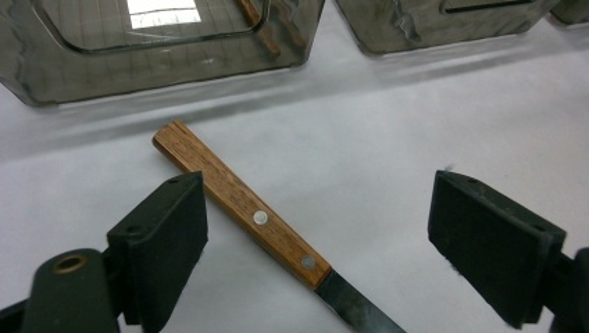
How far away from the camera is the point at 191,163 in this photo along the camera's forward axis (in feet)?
0.44

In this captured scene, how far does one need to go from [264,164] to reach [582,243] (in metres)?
0.18

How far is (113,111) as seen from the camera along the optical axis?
5.95 inches

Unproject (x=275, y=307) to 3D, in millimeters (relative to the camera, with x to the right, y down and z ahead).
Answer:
(-8, 59, 126)

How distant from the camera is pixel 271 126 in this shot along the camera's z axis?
0.16 meters

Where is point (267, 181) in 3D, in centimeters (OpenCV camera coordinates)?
(-1.3, 0.7, 14.9)

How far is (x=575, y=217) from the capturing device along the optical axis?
0.17m

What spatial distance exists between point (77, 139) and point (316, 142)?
0.384 ft

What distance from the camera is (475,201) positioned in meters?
0.08

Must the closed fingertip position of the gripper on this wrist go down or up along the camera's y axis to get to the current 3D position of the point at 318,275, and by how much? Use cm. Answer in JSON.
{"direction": "down", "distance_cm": 3.7}

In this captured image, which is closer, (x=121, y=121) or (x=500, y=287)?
(x=500, y=287)

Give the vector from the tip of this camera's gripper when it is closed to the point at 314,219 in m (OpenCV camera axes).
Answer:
(0.000, 0.018, 0.031)

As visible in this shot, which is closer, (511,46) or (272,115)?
(272,115)

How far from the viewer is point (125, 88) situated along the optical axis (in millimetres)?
149

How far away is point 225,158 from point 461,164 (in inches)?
5.20

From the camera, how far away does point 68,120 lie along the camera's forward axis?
0.15 meters

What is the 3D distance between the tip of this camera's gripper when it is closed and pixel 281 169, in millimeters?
43

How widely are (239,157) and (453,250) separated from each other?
0.10m

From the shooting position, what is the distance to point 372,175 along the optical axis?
160 mm

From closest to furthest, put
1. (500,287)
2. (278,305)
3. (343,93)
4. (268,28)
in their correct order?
(500,287) → (278,305) → (268,28) → (343,93)

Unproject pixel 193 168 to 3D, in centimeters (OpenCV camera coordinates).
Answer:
(-4.4, 0.1, 13.3)

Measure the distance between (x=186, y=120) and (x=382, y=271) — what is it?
4.81 inches

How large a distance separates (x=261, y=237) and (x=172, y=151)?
2.16 inches

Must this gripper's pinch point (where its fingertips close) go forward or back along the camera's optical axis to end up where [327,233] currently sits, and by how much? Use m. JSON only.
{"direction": "forward", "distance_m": 0.029}

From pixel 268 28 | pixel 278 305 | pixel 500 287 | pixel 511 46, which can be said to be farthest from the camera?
pixel 511 46

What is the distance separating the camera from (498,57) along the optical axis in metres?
0.22

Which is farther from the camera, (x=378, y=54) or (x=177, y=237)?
(x=378, y=54)
